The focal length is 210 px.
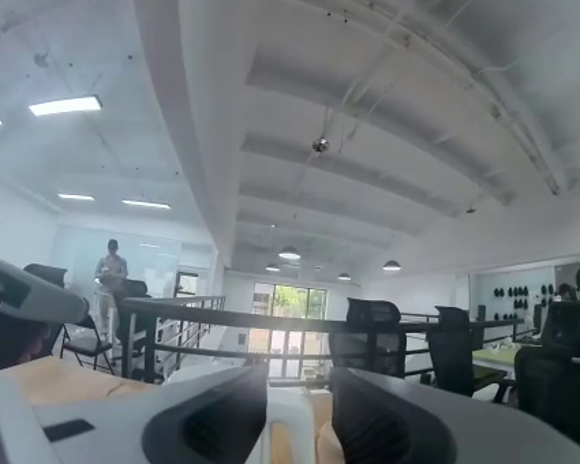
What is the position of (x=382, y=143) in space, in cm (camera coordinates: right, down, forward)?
(147.2, -146.9, 307.7)

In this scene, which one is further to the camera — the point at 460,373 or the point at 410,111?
the point at 410,111

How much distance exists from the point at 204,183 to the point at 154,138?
2500 millimetres

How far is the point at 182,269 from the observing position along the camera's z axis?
5.083m

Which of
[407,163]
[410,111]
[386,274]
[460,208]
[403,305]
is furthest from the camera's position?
[386,274]

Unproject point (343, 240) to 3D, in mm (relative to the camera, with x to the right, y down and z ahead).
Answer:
(1663, 257, 6274)

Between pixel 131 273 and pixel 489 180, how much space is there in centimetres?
838.6

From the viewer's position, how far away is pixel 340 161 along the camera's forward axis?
3761mm

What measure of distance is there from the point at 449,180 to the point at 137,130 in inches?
235.94

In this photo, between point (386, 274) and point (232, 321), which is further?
point (386, 274)

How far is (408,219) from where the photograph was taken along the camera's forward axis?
5.162m

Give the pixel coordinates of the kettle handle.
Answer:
(305, 444)

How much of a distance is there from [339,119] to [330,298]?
4.659m

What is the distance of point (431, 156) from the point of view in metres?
2.773

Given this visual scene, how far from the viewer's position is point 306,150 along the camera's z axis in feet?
11.914

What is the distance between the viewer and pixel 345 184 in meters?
4.312

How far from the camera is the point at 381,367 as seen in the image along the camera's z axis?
88.5 cm

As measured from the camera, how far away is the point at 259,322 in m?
1.082
